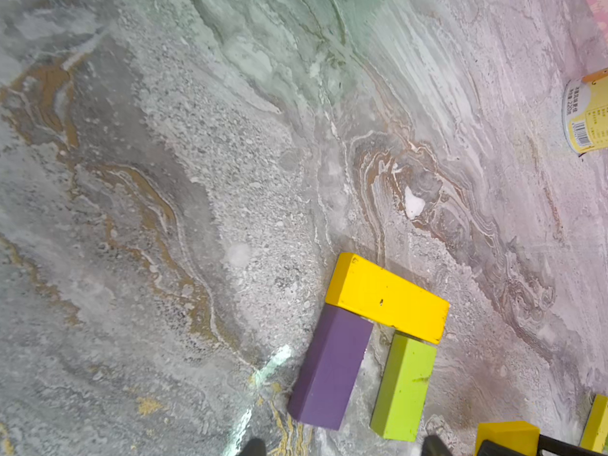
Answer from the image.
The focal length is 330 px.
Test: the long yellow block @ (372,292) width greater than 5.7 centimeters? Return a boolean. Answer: false
